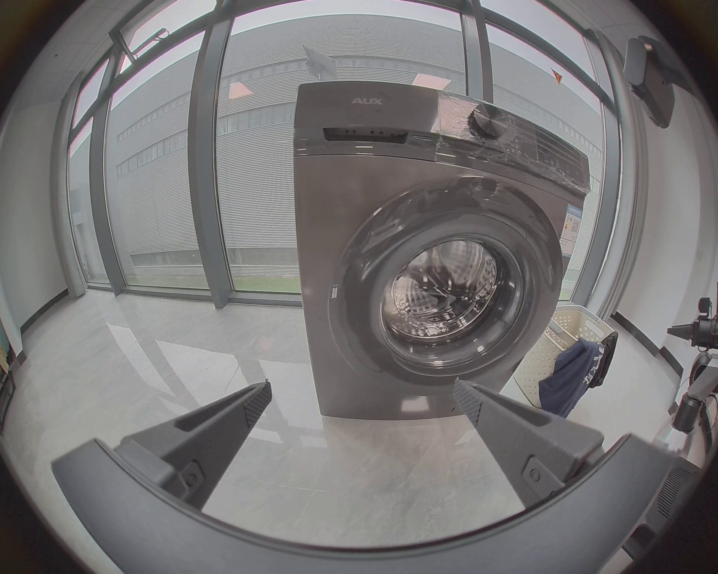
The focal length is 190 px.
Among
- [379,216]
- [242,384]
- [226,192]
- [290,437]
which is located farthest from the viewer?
[226,192]

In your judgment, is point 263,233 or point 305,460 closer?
point 305,460

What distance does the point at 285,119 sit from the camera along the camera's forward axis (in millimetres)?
780

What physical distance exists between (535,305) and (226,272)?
1503 mm

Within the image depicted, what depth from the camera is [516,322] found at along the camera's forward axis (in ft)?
1.162

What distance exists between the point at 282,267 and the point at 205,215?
21.78 inches

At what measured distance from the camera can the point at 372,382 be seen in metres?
0.453

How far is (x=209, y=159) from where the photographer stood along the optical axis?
814mm

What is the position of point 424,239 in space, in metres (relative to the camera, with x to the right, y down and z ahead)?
(0.106, -0.076, 0.302)

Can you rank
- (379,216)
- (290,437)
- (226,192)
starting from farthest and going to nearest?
(226,192)
(290,437)
(379,216)

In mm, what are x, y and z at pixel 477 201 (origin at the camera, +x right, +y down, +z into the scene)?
(192, -138, 271)

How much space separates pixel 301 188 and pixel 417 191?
0.177 meters

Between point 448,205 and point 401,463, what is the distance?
669 mm

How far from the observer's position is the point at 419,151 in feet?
0.789

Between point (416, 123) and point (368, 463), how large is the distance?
0.780 meters

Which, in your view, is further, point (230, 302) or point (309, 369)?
point (230, 302)

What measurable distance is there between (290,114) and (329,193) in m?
0.950

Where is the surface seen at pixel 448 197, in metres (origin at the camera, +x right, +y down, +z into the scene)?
(0.141, -0.139, 0.271)

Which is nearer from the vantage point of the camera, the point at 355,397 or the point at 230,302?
the point at 355,397

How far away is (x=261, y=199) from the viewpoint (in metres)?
0.973

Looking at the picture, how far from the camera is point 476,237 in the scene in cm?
30.2

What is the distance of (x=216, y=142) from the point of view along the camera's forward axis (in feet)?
2.642

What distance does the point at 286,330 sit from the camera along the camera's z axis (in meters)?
0.981
